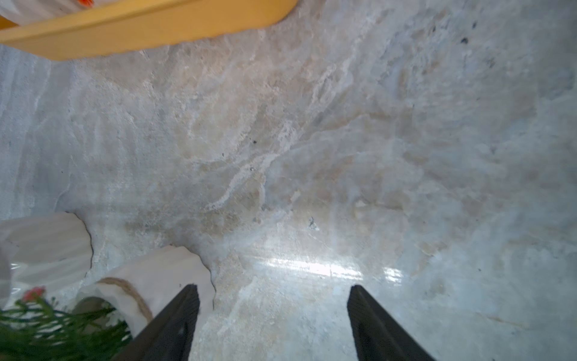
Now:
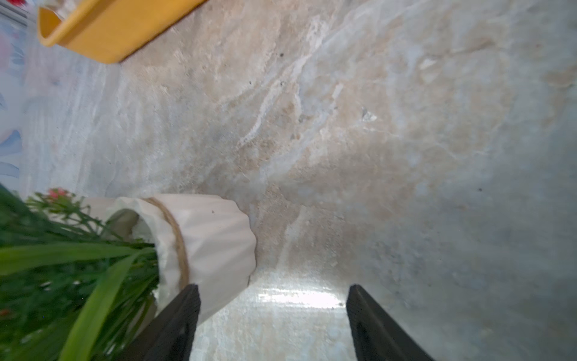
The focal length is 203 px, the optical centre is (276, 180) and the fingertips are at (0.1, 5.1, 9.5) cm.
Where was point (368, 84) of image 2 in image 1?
[318, 201]
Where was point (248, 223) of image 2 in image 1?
[209, 277]
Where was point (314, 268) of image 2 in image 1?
[257, 322]
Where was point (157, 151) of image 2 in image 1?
[122, 182]
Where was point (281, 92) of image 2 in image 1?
[250, 177]
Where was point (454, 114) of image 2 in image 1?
[367, 247]
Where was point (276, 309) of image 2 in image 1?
[226, 342]
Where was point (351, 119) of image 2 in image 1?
[301, 224]
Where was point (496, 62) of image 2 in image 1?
[400, 222]
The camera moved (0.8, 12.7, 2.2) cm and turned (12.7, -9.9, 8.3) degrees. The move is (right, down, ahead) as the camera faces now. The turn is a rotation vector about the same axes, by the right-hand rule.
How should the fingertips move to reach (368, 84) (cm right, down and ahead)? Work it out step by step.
Match in image 1: (318, 201)
Lens distortion: small
Without the rotation = (318, 201) rotated by (-12.7, 9.9, -8.3) degrees = (366, 241)
Shift in y = 241 − 84 = 157 px
Pixels from centre = 241 − 180 = 61 px
Depth = (focal length × move down − pixels from centre × move ahead) ÷ shift = (203 × 12.7 − 61 × 2.2) ÷ 157 = (2578.1 − 134.2) ÷ 157 = 2443.9 ÷ 157 = 15.6 cm
Right of the camera ≈ 7.1 cm
Down from the camera ≈ -6.9 cm
From the fingertips = (right, down, depth) − fingertips = (7.1, -6.9, 15.6) − (0.1, 5.1, 9.5) = (7.0, -12.0, 6.1) cm
Between the fingers? no
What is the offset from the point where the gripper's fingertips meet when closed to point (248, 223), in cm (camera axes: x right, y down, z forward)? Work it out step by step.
Match in image 1: (209, 277)
Lens distortion: small
Without the rotation = (209, 277) rotated by (-12.7, 9.9, -8.3) degrees = (259, 342)
Shift in y = 342 − 223 = 119 px
Pixels from centre = 342 − 180 = 162 px
Depth = (focal length × move down − pixels from centre × move ahead) ÷ shift = (203 × 12.7 − 162 × 2.2) ÷ 119 = (2578.1 − 356.4) ÷ 119 = 2221.7 ÷ 119 = 18.7 cm
Right of the camera ≈ -2.6 cm
Down from the camera ≈ 3.7 cm
From the fingertips = (right, down, depth) − fingertips = (-2.6, 3.7, 18.7) − (0.1, 5.1, 9.5) = (-2.7, -1.4, 9.2) cm
Between the fingers? no
